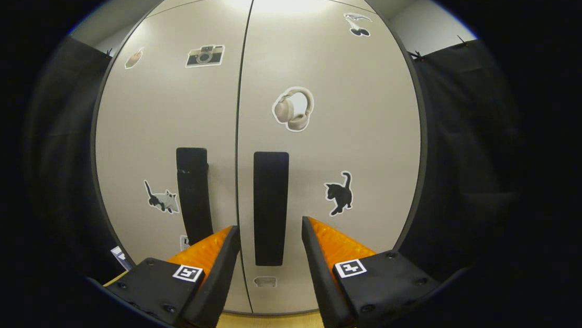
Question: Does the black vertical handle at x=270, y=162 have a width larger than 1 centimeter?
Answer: yes

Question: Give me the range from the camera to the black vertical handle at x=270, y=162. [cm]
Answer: 14.8

